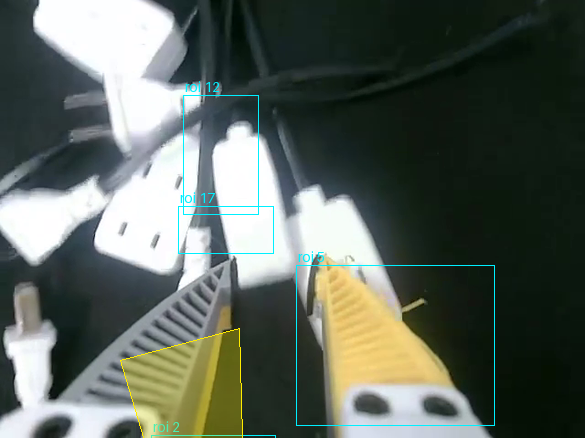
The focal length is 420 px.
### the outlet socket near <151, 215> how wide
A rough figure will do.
0.03 m

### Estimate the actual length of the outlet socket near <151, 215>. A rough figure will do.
0.05 m

